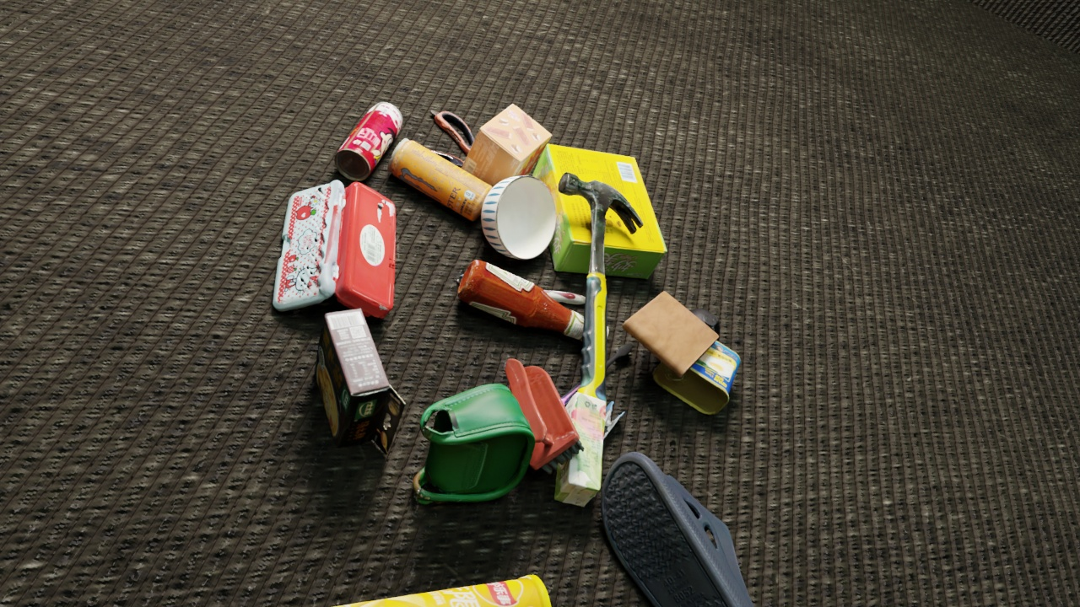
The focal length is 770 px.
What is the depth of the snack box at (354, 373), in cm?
82.8
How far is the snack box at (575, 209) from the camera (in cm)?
117.6
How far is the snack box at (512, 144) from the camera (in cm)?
114.9
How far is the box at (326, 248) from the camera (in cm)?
97.4
